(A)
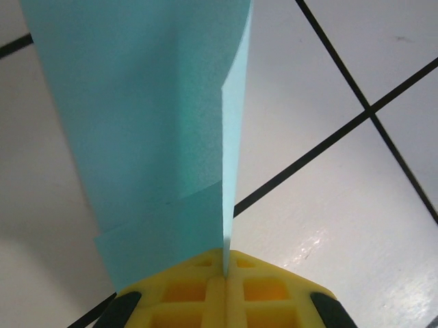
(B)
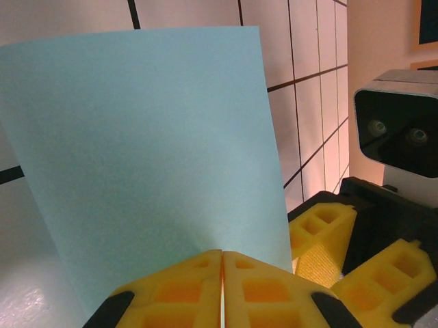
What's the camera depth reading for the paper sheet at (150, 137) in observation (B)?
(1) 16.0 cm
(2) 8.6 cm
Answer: (2) 8.6 cm
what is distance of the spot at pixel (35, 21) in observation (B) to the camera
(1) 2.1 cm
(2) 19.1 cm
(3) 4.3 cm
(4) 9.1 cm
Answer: (4) 9.1 cm
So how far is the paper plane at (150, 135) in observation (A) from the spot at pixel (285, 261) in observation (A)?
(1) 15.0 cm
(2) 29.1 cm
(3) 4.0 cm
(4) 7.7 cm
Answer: (4) 7.7 cm
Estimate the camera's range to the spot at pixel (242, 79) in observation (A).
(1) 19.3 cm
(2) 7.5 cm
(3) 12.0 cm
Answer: (3) 12.0 cm
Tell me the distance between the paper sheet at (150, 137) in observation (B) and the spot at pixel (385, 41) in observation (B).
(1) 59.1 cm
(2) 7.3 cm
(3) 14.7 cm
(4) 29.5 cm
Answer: (1) 59.1 cm
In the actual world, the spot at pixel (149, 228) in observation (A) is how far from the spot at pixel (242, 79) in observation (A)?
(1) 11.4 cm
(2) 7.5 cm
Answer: (2) 7.5 cm
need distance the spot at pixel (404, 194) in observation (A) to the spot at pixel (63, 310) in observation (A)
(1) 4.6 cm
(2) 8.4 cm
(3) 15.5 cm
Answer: (3) 15.5 cm
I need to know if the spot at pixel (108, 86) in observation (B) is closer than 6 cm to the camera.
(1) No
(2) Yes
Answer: (1) No
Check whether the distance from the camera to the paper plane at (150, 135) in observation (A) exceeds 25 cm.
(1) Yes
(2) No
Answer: (2) No
